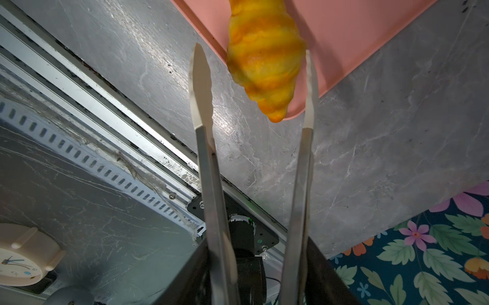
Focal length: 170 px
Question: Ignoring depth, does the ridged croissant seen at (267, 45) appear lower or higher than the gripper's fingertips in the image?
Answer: higher

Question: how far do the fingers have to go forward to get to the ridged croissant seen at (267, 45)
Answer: around 0.116 m

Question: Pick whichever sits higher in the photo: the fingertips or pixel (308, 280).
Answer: the fingertips

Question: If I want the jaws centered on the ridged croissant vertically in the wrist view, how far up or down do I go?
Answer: 0.095 m up

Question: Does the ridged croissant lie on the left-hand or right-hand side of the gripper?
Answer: right

